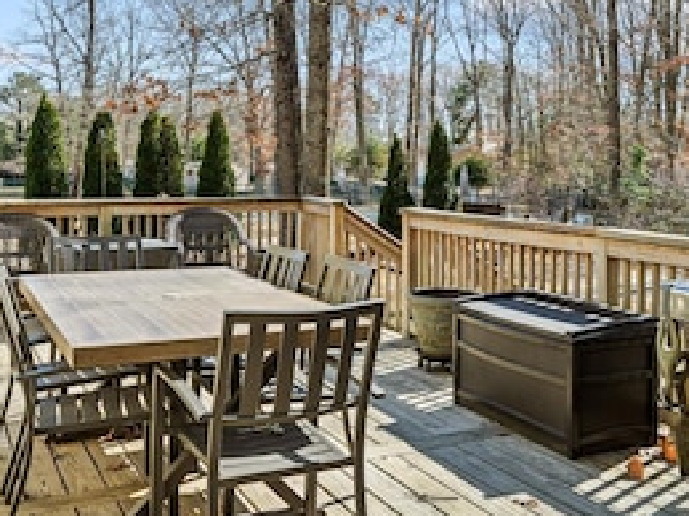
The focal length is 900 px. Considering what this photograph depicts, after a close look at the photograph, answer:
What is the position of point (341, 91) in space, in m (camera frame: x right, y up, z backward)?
(-0.05, 4.28, -22.61)

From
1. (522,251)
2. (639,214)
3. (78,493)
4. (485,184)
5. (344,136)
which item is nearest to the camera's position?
(78,493)

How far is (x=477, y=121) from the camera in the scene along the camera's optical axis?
24.6 metres

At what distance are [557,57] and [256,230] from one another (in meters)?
13.3

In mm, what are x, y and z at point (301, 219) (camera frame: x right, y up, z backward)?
(-371, 366, -8091)

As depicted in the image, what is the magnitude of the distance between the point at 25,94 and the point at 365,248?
90.2 feet

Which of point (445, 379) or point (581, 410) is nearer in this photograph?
point (581, 410)

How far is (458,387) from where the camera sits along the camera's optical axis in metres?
4.98

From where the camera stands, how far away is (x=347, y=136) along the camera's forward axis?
3071 centimetres

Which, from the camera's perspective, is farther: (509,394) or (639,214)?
(639,214)

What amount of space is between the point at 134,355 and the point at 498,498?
162 centimetres

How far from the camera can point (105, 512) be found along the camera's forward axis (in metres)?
3.64

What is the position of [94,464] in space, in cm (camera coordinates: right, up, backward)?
(-111, -90, -421)

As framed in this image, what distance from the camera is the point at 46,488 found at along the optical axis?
154 inches

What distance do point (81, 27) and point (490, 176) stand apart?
1080 cm

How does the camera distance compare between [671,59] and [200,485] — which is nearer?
[200,485]

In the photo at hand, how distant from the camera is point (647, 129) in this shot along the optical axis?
1637 centimetres

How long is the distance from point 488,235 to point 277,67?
13.5 ft

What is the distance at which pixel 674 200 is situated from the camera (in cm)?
1421

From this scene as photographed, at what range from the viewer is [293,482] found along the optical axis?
3931mm

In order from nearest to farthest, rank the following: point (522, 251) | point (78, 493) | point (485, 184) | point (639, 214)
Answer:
point (78, 493) → point (522, 251) → point (639, 214) → point (485, 184)

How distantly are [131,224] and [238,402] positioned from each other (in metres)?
5.28

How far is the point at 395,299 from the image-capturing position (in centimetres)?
705
